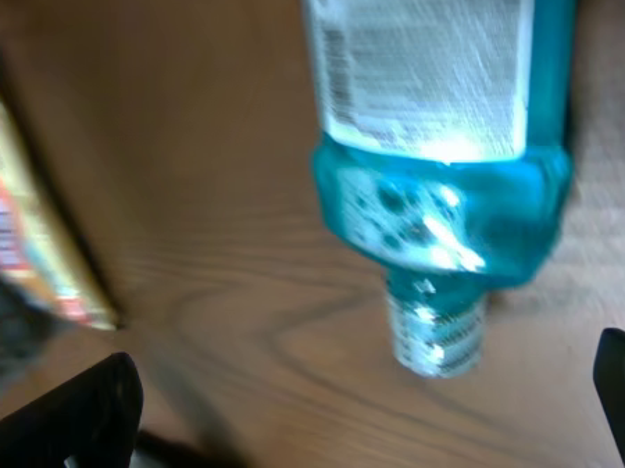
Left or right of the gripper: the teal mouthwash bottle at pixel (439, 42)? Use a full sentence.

For alignment with the teal mouthwash bottle, the direction of travel is right.

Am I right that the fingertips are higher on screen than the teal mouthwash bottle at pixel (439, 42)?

No.

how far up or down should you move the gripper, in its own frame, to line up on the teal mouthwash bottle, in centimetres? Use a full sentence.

The TCP, moving up or down in the tool frame to center on the teal mouthwash bottle, needs to go 6.5 cm up.

